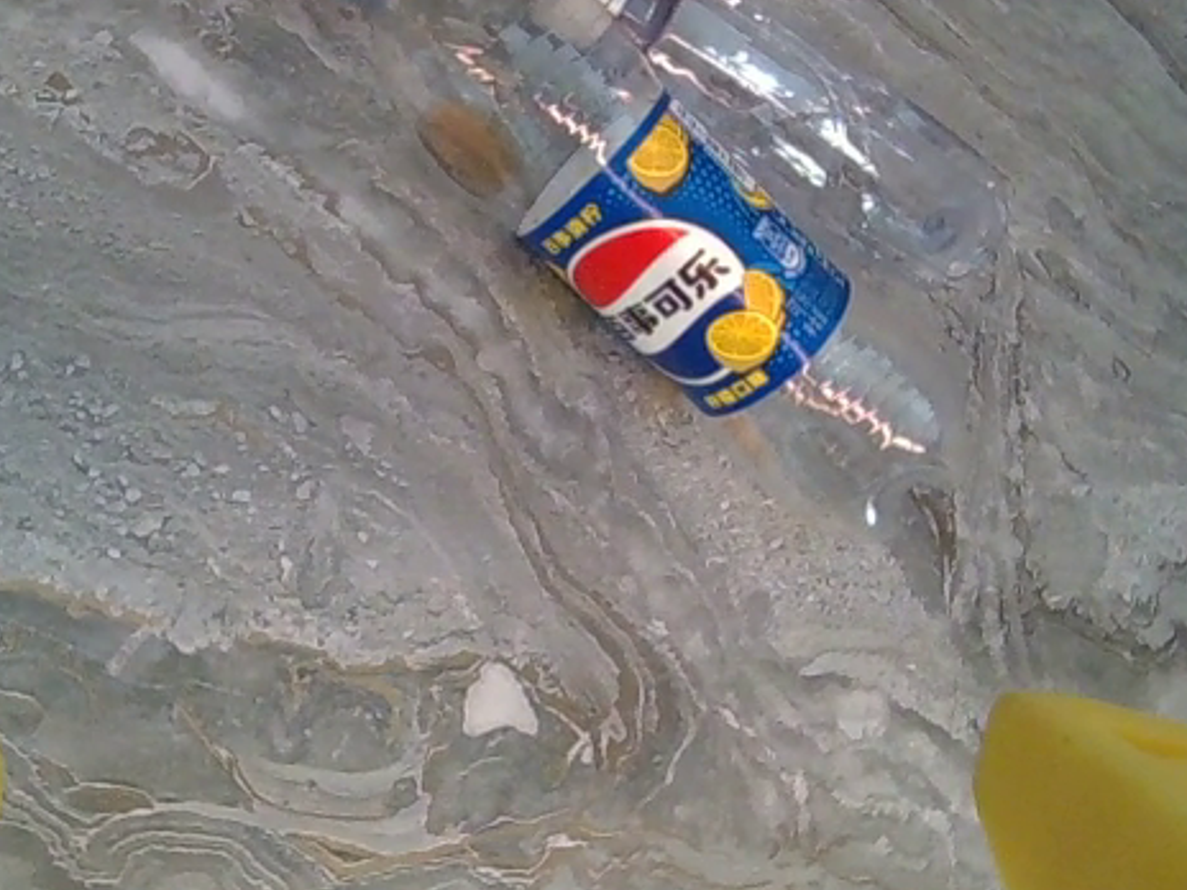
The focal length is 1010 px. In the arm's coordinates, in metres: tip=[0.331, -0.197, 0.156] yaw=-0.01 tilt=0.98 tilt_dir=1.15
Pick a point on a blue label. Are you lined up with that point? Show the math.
Blue label: pixel (671, 244)
Where the gripper would land if lowered vertically: (129, 783)
Offset right in the image: about 0.104 m
Offset up in the image: about 0.128 m
Image right, in the arm's axes = (cos(yaw), sin(yaw)) = (cos(-0.01), sin(-0.01)) = (1.000, -0.010)
Image up, in the arm's axes = (-sin(yaw), cos(yaw)) = (0.010, 1.000)
Move = offset right * image right + offset up * image up = 0.104 * (1.000, -0.010) + 0.128 * (0.010, 1.000) = (0.105, 0.127) m
Goal = tip + move = (0.331, -0.197) + (0.105, 0.127) = (0.436, -0.070) m
Length of the move = sqrt(0.105^2 + 0.127^2) = 0.165 m
Lined up (within 0.02 m)? 0.165 >= 0.02, so no
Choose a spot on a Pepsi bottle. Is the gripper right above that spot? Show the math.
Pepsi bottle: pixel (564, 129)
Where the gripper would land if lowered vertically: (129, 783)
Offset right in the image: about 0.080 m
Offset up in the image: about 0.162 m
Image right, in the arm's axes = (cos(yaw), sin(yaw)) = (cos(-0.01), sin(-0.01)) = (1.000, -0.010)
Image up, in the arm's axes = (-sin(yaw), cos(yaw)) = (0.010, 1.000)
Move = offset right * image right + offset up * image up = 0.080 * (1.000, -0.010) + 0.162 * (0.010, 1.000) = (0.082, 0.161) m
Goal = tip + move = (0.331, -0.197) + (0.082, 0.161) = (0.413, -0.036) m
Length of the move = sqrt(0.082^2 + 0.161^2) = 0.181 m
Lined up (within 0.02 m)? 0.181 >= 0.02, so no
